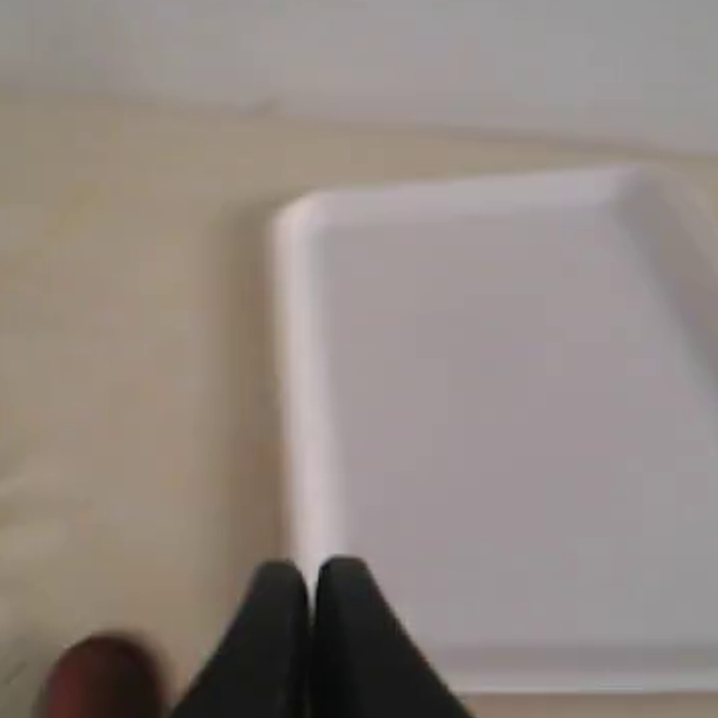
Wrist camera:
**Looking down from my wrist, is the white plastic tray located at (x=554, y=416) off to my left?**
no

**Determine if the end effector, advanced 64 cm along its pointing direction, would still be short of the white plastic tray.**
no

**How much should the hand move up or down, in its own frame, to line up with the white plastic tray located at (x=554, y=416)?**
8.6 cm down

